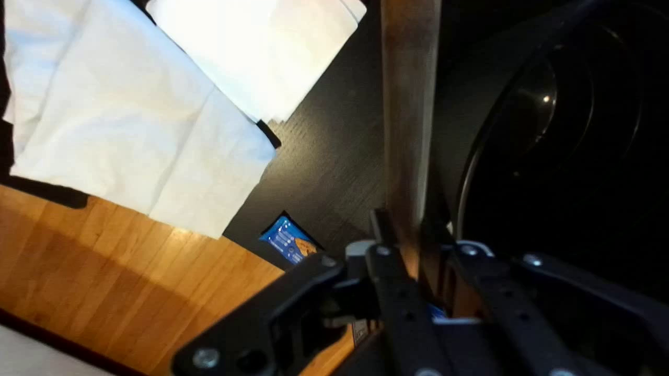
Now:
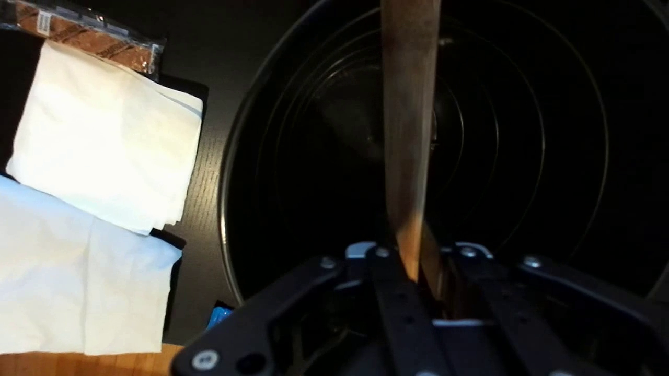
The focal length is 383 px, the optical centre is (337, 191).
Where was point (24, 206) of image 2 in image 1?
[154, 48]
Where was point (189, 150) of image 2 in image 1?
[329, 53]
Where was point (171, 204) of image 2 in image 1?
[285, 103]
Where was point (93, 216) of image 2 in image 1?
[214, 85]
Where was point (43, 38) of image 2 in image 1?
out of view
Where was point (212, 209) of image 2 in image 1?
[321, 121]
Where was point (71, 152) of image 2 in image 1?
[217, 14]
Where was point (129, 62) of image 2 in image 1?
out of view
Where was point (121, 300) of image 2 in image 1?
[208, 175]
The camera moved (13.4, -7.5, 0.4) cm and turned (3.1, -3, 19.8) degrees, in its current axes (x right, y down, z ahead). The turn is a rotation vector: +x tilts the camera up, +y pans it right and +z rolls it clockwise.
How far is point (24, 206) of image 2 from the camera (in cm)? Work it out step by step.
Match in image 1: (154, 48)
Lens distortion: small
Corrected for the turn = (154, 48) rotated by (-3.1, 3, -19.8) degrees = (148, 138)
Disparity in x = 148 - 24 = 124 px
Pixels from centre = 148 - 337 = -189 px
Depth = (focal length * move right - pixels from centre * move ahead) / disparity = (383 * 13.4 - (-189) * 0.4) / 124 = (5132.2 - (-75.6)) / 124 = 5207.8 / 124 = 42.0 cm
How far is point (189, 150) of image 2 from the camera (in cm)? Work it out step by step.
Match in image 1: (329, 53)
Lens distortion: small
Corrected for the turn = (329, 53) rotated by (-3.1, 3, -19.8) degrees = (307, 83)
Disparity in x = 307 - 189 = 118 px
Pixels from centre = 307 - 337 = -30 px
Depth = (focal length * move right - pixels from centre * move ahead) / disparity = (383 * 13.4 - (-30) * 0.4) / 118 = (5132.2 - (-12)) / 118 = 5144.2 / 118 = 43.6 cm
